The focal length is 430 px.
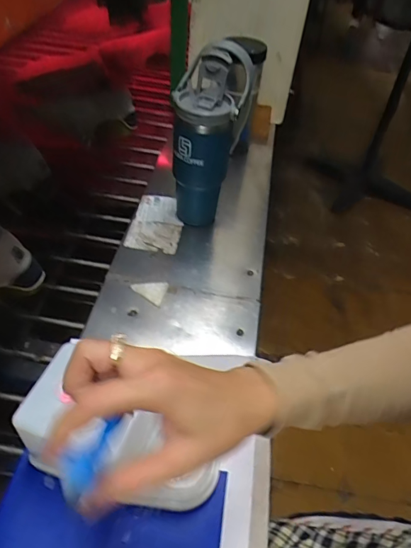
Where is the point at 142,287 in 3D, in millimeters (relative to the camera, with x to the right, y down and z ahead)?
(-94, 21, 633)

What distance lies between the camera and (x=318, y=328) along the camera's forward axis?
165.1 cm

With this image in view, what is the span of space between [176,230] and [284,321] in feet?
3.317

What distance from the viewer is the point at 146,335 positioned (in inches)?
23.10

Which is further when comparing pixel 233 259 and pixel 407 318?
pixel 407 318

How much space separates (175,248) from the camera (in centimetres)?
70.7

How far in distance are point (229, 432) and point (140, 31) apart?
4.170ft

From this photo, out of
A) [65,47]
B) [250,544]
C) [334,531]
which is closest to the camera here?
[250,544]

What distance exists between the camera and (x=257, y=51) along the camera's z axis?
0.786 metres

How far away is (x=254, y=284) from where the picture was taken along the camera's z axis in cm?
66.9

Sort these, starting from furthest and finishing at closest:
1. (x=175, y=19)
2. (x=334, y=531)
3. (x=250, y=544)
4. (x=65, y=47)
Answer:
(x=65, y=47)
(x=175, y=19)
(x=334, y=531)
(x=250, y=544)

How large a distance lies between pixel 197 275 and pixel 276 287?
41.69 inches

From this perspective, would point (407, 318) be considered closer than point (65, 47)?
No

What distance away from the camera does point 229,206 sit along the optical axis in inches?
31.98

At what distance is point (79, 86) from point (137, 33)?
0.262 m

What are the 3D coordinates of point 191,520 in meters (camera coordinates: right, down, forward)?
(-0.014, 0.243, 0.420)

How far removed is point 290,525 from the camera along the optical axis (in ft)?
1.553

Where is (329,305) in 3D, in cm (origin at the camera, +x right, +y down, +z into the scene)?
(49.2, 12.5, 168.6)

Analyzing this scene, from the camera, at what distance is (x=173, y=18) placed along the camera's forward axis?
3.052 feet

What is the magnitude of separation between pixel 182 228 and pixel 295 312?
3.359 ft

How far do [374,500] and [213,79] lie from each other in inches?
46.24

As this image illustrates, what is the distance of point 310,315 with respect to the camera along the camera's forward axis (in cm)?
166.3

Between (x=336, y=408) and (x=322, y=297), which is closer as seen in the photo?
(x=336, y=408)
